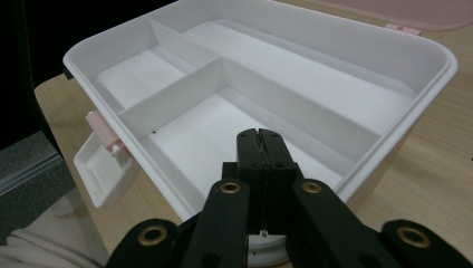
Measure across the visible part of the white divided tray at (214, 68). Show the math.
True size: about 15.2 cm
Opposite edges: (105, 119), (450, 78)
Apparent size = sqrt((450 - 105)^2 + (119 - 78)^2) = 347 px
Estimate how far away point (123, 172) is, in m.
0.115
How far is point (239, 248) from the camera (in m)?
0.047
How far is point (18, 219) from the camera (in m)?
0.949
